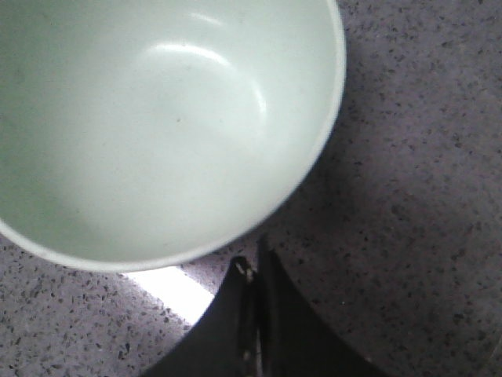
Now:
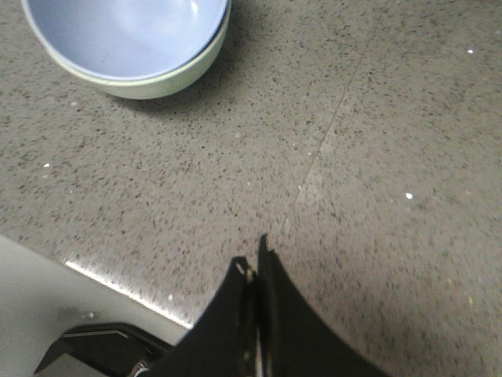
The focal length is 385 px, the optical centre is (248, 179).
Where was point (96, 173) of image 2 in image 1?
[48, 357]
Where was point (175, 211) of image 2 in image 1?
out of view
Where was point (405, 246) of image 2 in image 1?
out of view
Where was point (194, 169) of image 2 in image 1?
out of view
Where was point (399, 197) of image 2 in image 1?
out of view
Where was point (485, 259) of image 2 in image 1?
out of view
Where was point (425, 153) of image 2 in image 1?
out of view
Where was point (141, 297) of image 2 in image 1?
out of view
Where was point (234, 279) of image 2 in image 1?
on the gripper
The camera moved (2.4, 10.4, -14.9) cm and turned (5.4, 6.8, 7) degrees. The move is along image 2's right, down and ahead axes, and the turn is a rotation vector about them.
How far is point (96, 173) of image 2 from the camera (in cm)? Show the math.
In image 1: (48, 357)
Lens distortion: small
With the camera's turn undone = (48, 357) rotated by (-5.4, -6.8, -7) degrees = (2, 448)
Parallax in y = 448 - 173 = 275 px
Pixels from centre = 448 - 179 = 269 px
Depth = (focal length * move down - pixels from centre * move ahead) / parallax = (385 * 10.4 - 269 * (-14.9)) / 275 = (4004 - (-4008.1)) / 275 = 8012.1 / 275 = 29.1 cm
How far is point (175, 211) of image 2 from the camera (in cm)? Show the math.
In image 1: out of view, so can't triangulate
Estimated depth: about 28.2 cm
